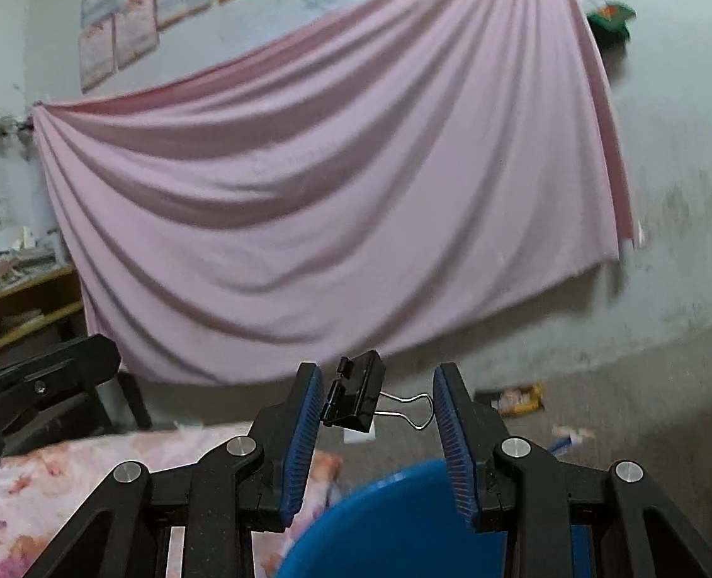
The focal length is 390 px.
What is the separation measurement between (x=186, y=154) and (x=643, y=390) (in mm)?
1521

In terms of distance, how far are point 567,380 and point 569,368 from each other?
0.047 meters

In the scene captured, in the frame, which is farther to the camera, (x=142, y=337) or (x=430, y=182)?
(x=142, y=337)

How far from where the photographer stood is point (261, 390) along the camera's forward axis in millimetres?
1242

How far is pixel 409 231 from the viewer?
986 millimetres

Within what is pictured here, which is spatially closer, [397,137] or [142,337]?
[397,137]

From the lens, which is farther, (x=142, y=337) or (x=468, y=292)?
(x=142, y=337)

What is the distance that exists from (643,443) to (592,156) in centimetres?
75.1

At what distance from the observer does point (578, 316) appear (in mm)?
1042

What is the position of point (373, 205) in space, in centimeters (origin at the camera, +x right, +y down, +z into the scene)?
(4.5, -21.6, 99.3)

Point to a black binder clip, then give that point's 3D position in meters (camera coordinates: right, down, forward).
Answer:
[354,397], at (-0.001, 0.032, 0.112)

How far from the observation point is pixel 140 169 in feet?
3.397

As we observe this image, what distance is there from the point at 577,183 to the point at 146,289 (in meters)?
1.286

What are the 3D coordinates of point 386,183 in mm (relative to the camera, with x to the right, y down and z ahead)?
(77, -273, 975)

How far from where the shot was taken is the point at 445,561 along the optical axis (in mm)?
315

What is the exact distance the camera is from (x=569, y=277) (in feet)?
3.327

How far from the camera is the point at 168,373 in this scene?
1137 mm

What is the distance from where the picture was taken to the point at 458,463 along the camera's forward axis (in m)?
0.083
